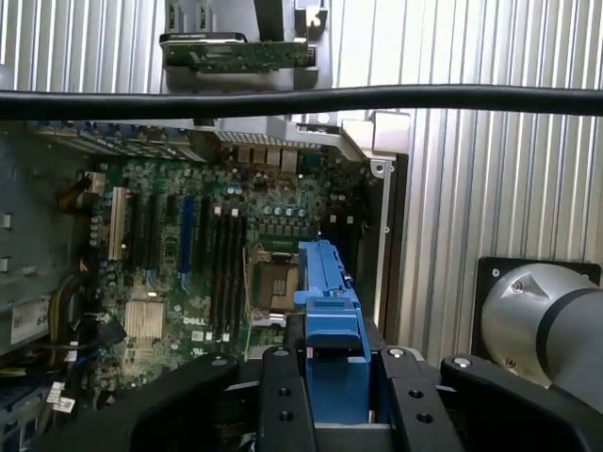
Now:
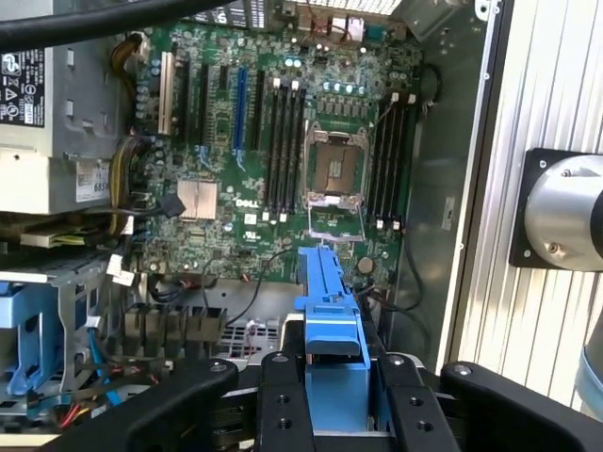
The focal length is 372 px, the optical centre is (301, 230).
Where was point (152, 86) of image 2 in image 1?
[106, 214]
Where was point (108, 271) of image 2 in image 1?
[48, 399]
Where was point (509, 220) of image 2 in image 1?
[467, 329]
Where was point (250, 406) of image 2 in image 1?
on the gripper
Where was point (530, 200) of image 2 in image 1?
[485, 309]
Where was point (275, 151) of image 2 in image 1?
[220, 271]
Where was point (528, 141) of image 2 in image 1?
[480, 249]
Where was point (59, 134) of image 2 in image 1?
out of view
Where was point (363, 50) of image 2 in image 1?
[300, 176]
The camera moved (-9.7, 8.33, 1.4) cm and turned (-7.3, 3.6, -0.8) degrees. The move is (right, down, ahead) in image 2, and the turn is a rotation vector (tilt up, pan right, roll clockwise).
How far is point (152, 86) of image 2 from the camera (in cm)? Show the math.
In image 1: (106, 214)
Lens distortion: small
Corrected for the turn = (106, 214) rotated by (7.3, -3.6, 0.8) degrees = (73, 161)
Shift in x = 73 − 152 = -79 px
Pixels from centre = 73 − 301 = -228 px
Depth = (focal length × move right − pixels from centre × move ahead) ÷ shift = (372 × (-9.7) − (-228) × 1.4) ÷ (-79) = (-3608.4 − (-319.2)) ÷ (-79) = -3289.2 ÷ (-79) = 41.6 cm
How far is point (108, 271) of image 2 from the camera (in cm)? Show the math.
In image 1: (48, 399)
Lens distortion: small
Corrected for the turn = (48, 399) rotated by (7.3, -3.6, 0.8) degrees = (24, 347)
Shift in x = 24 − 108 = -84 px
Pixels from centre = 24 − 301 = -277 px
Depth = (focal length × move right − pixels from centre × move ahead) ÷ shift = (372 × (-9.7) − (-277) × 1.4) ÷ (-84) = (-3608.4 − (-387.8)) ÷ (-84) = -3220.6 ÷ (-84) = 38.3 cm
